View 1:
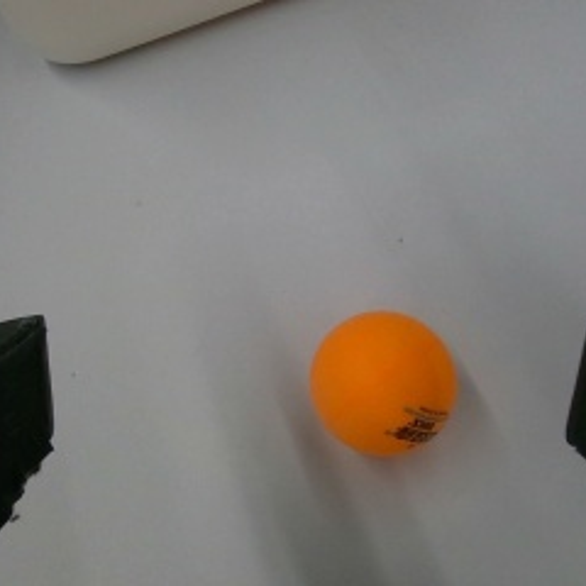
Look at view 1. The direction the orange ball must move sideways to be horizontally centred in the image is left.
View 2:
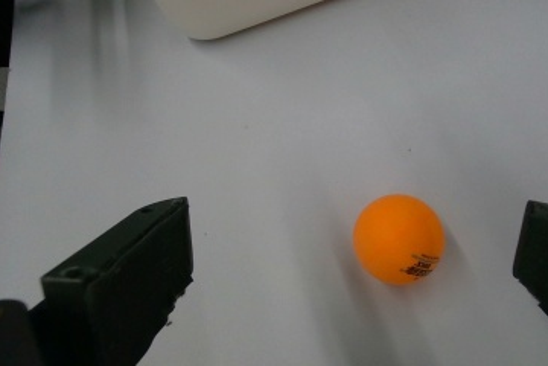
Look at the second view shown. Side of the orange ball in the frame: right.
